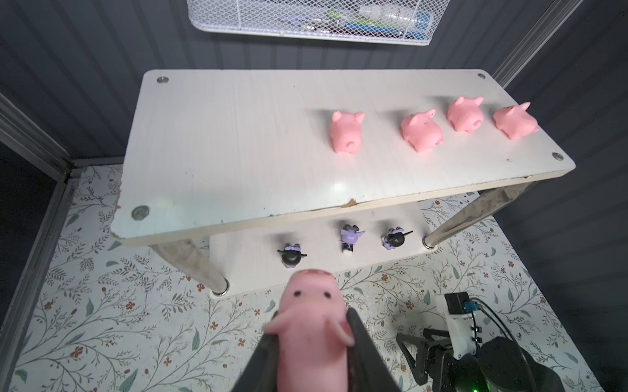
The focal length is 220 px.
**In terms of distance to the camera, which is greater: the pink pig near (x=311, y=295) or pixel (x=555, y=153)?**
pixel (x=555, y=153)

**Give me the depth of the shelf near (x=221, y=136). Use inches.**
about 8.7 inches

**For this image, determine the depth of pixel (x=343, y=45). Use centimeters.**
about 49.4 centimeters

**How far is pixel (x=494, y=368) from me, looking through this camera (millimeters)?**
about 268 millimeters

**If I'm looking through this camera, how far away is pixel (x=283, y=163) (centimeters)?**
about 21.5 centimeters

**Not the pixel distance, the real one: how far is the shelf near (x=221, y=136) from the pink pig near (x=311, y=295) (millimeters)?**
about 190 millimeters

